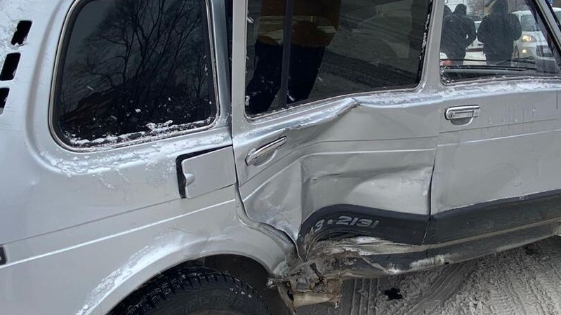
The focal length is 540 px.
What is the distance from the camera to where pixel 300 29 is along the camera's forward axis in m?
2.53

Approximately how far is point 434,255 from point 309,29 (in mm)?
1505

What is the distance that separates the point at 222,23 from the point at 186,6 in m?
0.17

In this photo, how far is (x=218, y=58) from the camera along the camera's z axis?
2.26 m

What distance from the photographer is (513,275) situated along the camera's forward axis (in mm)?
4017

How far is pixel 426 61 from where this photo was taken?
2899 millimetres

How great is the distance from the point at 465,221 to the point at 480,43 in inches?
41.2

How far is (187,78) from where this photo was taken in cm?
220

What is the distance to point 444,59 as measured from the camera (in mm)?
2990

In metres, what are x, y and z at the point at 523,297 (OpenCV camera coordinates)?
(1.67, 0.96, 3.70)

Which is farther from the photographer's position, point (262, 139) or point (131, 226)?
point (262, 139)

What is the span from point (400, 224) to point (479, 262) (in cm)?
167

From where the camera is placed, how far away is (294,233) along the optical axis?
8.45 ft

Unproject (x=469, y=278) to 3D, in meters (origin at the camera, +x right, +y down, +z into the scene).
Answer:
(1.40, 0.90, 3.98)

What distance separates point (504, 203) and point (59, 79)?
256 centimetres

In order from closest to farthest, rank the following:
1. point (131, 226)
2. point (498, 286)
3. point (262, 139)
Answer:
point (131, 226)
point (262, 139)
point (498, 286)

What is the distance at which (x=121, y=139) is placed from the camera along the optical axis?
79.4 inches

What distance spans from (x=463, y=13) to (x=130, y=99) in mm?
2050

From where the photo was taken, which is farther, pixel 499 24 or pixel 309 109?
pixel 499 24

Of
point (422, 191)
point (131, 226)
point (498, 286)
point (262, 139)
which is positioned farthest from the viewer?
point (498, 286)

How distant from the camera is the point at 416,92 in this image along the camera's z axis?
2.87m

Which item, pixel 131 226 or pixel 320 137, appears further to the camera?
pixel 320 137

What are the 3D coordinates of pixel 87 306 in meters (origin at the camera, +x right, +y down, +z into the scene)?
(-0.69, 0.53, 1.87)
